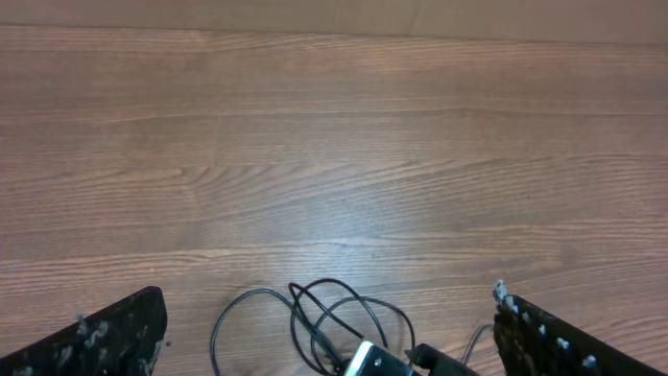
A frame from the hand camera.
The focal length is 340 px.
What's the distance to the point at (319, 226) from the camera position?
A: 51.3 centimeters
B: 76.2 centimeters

A

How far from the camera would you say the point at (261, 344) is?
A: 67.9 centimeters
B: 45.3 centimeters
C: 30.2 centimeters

B

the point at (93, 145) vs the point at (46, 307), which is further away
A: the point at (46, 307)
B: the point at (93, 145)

B

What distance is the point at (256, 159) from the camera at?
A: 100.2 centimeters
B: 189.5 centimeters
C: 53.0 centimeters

C

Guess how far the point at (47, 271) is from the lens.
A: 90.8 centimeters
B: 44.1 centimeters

B

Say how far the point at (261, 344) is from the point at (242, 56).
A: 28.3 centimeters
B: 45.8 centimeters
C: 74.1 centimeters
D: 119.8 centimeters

B

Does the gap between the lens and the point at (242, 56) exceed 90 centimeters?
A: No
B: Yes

A

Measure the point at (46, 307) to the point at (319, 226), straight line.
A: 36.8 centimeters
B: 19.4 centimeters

A

